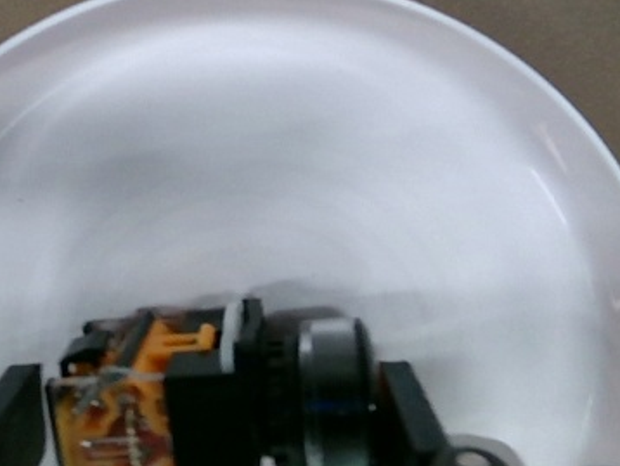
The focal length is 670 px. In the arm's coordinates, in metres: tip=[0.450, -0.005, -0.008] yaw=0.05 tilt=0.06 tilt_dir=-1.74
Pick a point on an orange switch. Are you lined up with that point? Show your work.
Orange switch: pixel (198, 414)
Going straight down, the gripper lands at: (208, 383)
Error right in the picture ≈ 0.000 m
Error up in the picture ≈ 0.010 m (as if seen from straight overhead; perspective puts the point's pixel below the landing spot)
Picture right, in the arm's axes = (cos(yaw), sin(yaw)) = (cos(0.05), sin(0.05)) = (0.999, 0.050)
Picture up, in the arm's axes = (-sin(yaw), cos(yaw)) = (-0.050, 0.999)
Move = error right × picture right + error up × picture up = 0.000 × (0.999, 0.050) + 0.010 × (-0.050, 0.999) = (-0.001, 0.010) m
Goal = tip + move = (0.450, -0.005) + (-0.001, 0.010) = (0.449, 0.005) m
Distance to move = √((-0.001)² + 0.010²) = 0.010 m
Lined up (within 0.02 m)? 0.010 < 0.02, so yes
